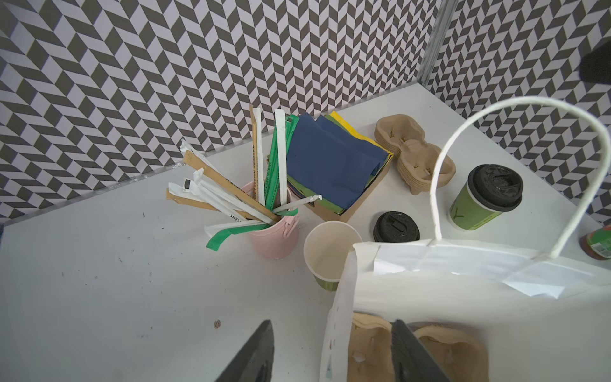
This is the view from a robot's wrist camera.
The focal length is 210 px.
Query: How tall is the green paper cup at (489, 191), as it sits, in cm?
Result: 11.7
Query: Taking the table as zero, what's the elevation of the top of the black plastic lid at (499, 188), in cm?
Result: 11.8
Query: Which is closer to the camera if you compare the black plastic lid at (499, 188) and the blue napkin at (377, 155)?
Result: black plastic lid
